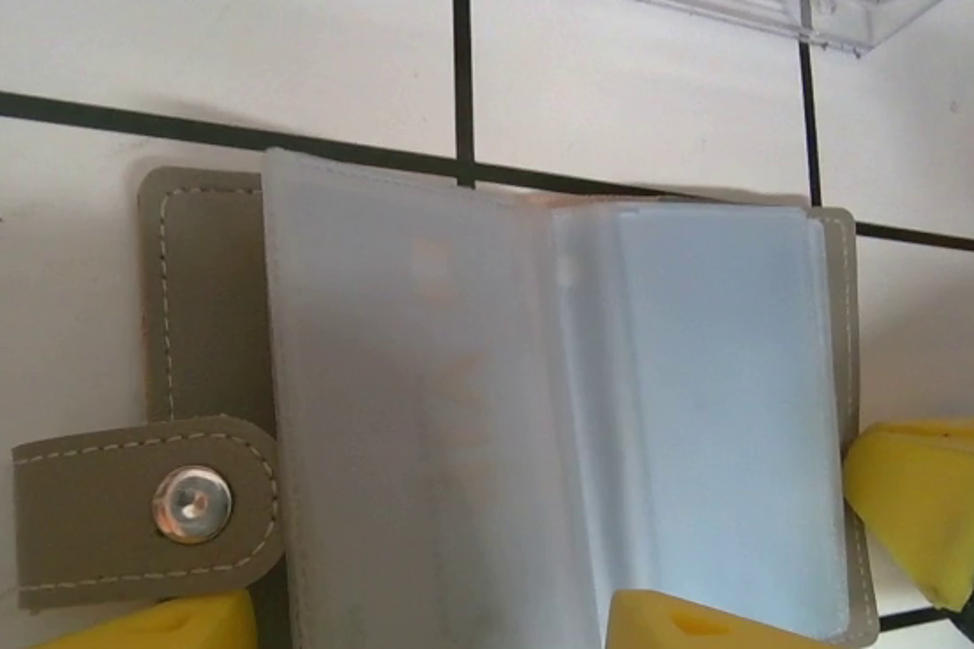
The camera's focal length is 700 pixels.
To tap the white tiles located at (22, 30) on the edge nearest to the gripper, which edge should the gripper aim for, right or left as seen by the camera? right
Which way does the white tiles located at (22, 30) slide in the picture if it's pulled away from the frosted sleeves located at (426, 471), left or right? left
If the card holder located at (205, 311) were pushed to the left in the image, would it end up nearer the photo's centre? no
